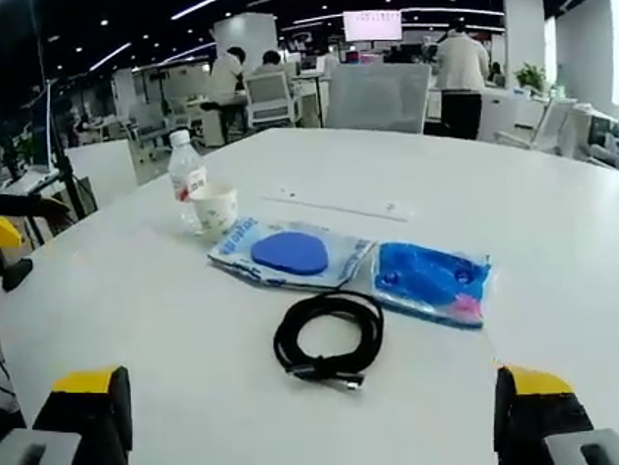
what depth is the spot at pixel (235, 41) at -> Approximately 4690 mm
Guess how far the spot at pixel (253, 214) is from the lens. -> Approximately 574 mm
which of the spot at pixel (471, 430) and the spot at pixel (147, 156) does the camera see from farther away -> The spot at pixel (147, 156)
Need depth of the spot at pixel (306, 19) from the camera. -> Approximately 5054 mm
How much distance lies between the spot at pixel (147, 156) and the spot at pixel (247, 302), point to point? -> Approximately 4602 mm
Along the viewing direction, how far away is the spot at pixel (505, 256)? -> Approximately 389 mm
How far do you reckon the spot at pixel (471, 430) is from the spot at pixel (505, 256)? -> Approximately 274 mm
What distance is the spot at pixel (247, 302) from the camera at? -> Approximately 368 mm
